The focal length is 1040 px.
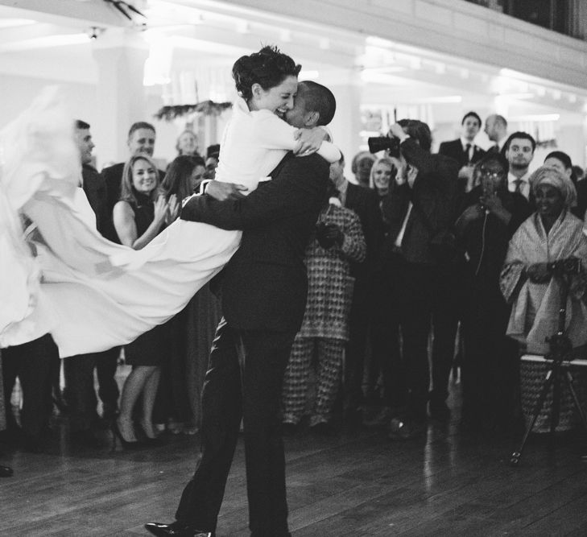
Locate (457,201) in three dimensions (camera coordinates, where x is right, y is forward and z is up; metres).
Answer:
(1.02, 6.45, 0.41)

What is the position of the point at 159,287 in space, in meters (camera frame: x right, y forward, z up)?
(-0.47, 3.68, -0.07)

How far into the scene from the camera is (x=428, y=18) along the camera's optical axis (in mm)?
12703

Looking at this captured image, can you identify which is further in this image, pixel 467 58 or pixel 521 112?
pixel 521 112

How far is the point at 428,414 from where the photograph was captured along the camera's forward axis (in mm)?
6535

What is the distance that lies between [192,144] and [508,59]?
7496 millimetres

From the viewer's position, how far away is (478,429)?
238 inches

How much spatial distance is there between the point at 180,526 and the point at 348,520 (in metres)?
0.77

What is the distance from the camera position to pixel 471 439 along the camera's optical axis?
580 cm

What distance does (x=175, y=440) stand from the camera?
572 cm

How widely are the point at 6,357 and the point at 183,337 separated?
1000 millimetres

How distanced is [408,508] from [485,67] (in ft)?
34.4

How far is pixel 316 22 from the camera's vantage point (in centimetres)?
1066

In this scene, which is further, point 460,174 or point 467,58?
point 467,58

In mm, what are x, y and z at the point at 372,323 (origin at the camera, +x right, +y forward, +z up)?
(507, 6676, -351)

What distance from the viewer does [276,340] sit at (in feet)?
11.7

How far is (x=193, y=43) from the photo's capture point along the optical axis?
1140 cm

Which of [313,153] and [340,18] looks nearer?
[313,153]

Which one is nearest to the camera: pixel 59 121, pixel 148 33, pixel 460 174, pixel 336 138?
pixel 59 121

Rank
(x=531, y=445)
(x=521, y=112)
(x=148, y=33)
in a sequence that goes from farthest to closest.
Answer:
1. (x=521, y=112)
2. (x=148, y=33)
3. (x=531, y=445)

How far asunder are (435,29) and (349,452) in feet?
27.7

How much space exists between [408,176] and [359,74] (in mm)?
6979

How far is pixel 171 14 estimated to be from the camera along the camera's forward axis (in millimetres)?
9711
